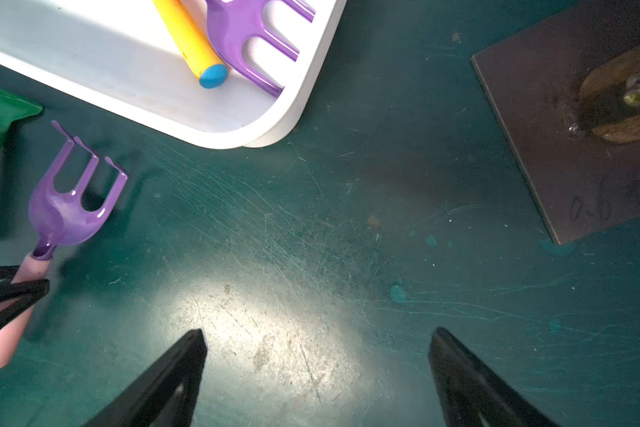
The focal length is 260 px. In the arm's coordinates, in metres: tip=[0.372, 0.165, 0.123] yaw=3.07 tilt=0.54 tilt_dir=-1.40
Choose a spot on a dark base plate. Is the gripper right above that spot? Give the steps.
Dark base plate: at (578, 146)
Spot straight below the gripper: (332, 283)
Gap right in the image ≈ 0.178 m
Gap up in the image ≈ 0.097 m
Image right, in the arm's axes = (cos(yaw), sin(yaw)) = (cos(3.07), sin(3.07)) = (-0.997, 0.072)
Image up, in the arm's axes = (-sin(yaw), cos(yaw)) = (-0.072, -0.997)
Move = gap right × image right + gap up × image up = 0.178 × (-0.997, 0.072) + 0.097 × (-0.072, -0.997) = (-0.184, -0.084) m
New position = tip + move = (0.372, 0.165) + (-0.184, -0.084) = (0.188, 0.081) m
Length of the move = √((-0.184)² + (-0.084)²) = 0.202 m
Lined up (within 0.02 m)? 0.202 ≥ 0.02, so no
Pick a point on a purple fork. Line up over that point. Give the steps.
Purple fork: at (247, 32)
Spot straight below the gripper: (332, 283)
Gap right in the image ≈ -0.069 m
Gap up in the image ≈ 0.192 m
Image right, in the arm's axes = (cos(yaw), sin(yaw)) = (cos(3.07), sin(3.07)) = (-0.997, 0.072)
Image up, in the arm's axes = (-sin(yaw), cos(yaw)) = (-0.072, -0.997)
Move = gap right × image right + gap up × image up = -0.069 × (-0.997, 0.072) + 0.192 × (-0.072, -0.997) = (0.055, -0.196) m
New position = tip + move = (0.372, 0.165) + (0.055, -0.196) = (0.427, -0.031) m
Length of the move = √(0.055² + (-0.196)²) = 0.204 m
Lined up already (within 0.02 m)? 0.204 ≥ 0.02, so no
